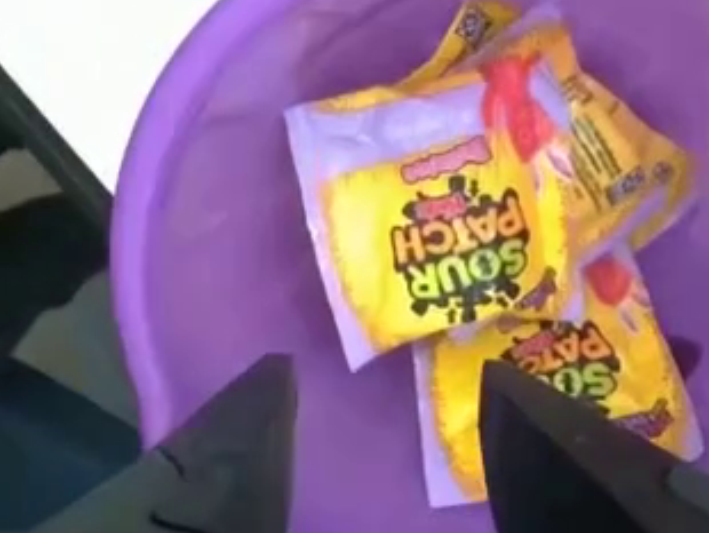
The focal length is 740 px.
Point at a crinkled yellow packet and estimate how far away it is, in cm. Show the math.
Location: (435, 209)
Opposite edges: (314, 240), (558, 181)
Span in pixels = sqrt((558 - 314)^2 + (240 - 181)^2) = 251 px
Actual span: about 6.6 cm
Depth = focal length * actual span / span in pixels = 740 * 6.6 / 251 = 19.5 cm
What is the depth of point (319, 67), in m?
0.185
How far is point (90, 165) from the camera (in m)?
0.313
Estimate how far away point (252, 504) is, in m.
0.071
